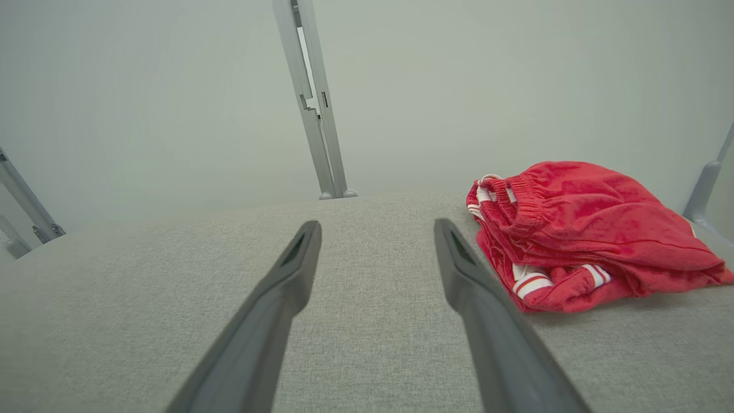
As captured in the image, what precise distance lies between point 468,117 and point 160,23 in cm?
73.8

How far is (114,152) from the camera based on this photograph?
78.3cm

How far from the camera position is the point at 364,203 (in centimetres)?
44.7

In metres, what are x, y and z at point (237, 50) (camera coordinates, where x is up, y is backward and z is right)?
(0.353, -0.635, -0.293)

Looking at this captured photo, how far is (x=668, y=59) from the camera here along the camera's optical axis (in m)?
0.57

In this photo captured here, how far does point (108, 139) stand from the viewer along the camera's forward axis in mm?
765

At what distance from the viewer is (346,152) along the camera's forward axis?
740 mm

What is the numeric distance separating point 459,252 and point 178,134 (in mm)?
866

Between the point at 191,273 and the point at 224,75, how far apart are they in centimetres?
52.7

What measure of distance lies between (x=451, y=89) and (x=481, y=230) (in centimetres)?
43.5

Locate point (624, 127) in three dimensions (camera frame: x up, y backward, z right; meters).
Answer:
(0.187, -0.651, 0.617)

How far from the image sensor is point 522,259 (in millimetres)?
241

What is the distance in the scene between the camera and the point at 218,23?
0.61 m

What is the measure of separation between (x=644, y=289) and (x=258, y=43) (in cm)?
74.9

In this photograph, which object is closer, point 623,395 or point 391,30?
point 623,395

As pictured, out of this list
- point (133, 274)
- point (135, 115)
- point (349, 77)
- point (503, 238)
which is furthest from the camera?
point (135, 115)

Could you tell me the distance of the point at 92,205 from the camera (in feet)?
2.89

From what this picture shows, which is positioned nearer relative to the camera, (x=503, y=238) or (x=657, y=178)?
(x=503, y=238)

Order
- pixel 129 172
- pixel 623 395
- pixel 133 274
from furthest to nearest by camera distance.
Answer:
1. pixel 129 172
2. pixel 133 274
3. pixel 623 395

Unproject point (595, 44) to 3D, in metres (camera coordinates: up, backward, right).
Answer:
(0.341, -0.575, 0.486)

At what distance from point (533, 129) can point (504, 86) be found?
130 millimetres

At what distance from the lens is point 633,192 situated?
0.27 metres

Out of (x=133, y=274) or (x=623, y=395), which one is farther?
(x=133, y=274)
